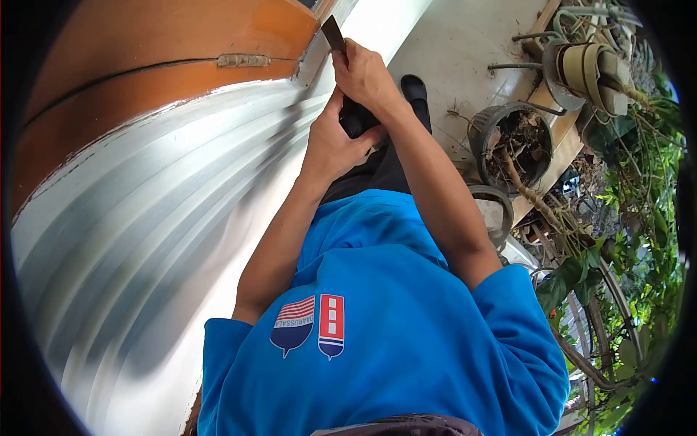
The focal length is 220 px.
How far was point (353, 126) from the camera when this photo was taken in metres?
0.28

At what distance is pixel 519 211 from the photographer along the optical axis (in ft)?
3.38

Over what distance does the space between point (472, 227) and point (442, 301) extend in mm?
113

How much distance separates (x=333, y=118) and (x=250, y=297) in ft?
0.93

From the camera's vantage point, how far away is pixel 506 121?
1.986 ft

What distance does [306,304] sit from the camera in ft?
0.76

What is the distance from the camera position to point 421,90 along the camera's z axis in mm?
897

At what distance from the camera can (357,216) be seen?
393mm

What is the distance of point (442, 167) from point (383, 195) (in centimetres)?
18.5

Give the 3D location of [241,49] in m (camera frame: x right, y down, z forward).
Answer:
(-0.100, -0.145, 0.144)

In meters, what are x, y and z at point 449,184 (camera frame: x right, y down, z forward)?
(0.121, -0.033, 0.260)

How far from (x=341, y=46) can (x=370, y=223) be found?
0.940ft

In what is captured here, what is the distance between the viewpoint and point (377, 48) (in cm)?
54.5

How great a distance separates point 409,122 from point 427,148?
0.124 ft

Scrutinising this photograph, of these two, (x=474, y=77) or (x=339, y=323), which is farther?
(x=474, y=77)

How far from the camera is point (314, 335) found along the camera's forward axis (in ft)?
0.64

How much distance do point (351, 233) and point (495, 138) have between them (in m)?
0.64

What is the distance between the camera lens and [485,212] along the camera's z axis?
0.68 meters

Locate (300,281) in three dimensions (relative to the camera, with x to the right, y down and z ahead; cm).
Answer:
(-8.3, 11.4, 34.0)
